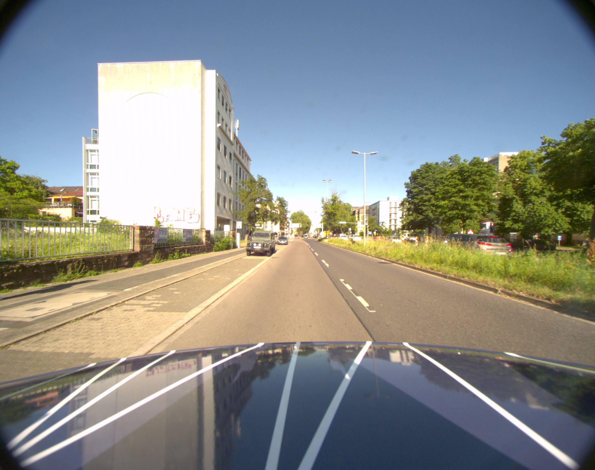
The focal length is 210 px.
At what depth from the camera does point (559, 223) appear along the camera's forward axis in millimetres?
35049

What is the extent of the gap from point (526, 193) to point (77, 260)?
58.7 meters

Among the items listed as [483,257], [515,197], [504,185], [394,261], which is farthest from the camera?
[504,185]

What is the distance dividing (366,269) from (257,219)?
1001 inches

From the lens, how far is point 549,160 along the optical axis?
60.4ft

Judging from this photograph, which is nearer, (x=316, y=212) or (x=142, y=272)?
(x=142, y=272)

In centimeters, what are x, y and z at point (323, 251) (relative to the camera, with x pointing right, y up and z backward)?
(252, -143, -2141)

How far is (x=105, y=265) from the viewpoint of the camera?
780 centimetres

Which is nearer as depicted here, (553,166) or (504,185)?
(553,166)

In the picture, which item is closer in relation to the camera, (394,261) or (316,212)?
(394,261)

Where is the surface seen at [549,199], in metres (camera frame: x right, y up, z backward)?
(45.40, 6.80, -37.78)

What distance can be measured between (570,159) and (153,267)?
28407 mm

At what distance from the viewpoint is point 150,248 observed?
10.2m

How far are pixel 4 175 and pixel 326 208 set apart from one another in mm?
52090

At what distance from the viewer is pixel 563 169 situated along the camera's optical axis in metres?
15.8

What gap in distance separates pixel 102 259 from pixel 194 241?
7.27 metres

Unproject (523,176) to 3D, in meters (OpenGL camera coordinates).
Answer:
(42.38, 11.48, -39.40)

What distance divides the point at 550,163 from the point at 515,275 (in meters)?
19.5

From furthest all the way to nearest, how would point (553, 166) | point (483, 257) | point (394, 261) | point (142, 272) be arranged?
point (553, 166), point (394, 261), point (142, 272), point (483, 257)

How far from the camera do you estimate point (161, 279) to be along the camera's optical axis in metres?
7.51

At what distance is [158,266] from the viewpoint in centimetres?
1033

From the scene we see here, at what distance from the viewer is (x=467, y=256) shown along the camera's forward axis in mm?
8600

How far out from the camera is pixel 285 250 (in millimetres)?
23680
